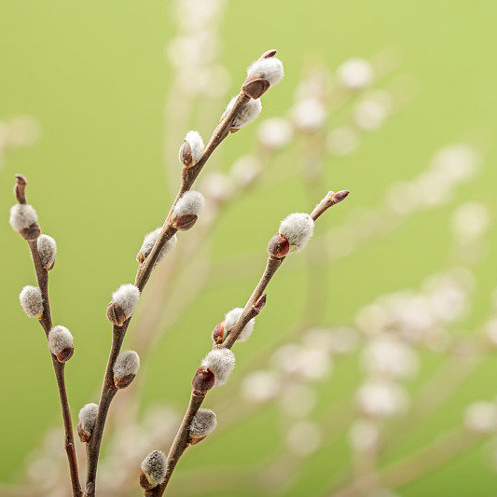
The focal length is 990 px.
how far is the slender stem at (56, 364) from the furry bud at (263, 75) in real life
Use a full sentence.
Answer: The straight-line distance between the furry bud at (263, 75) and the slender stem at (56, 364) is 0.139 meters.
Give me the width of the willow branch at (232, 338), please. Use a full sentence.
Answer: To fit around the willow branch at (232, 338), the fingers should spread 0.004 meters.
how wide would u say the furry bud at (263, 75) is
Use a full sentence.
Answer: A grasp on the furry bud at (263, 75) requires a jaw opening of about 0.012 meters.
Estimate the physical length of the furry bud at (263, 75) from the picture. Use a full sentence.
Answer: The physical length of the furry bud at (263, 75) comes to roughly 0.020 meters.
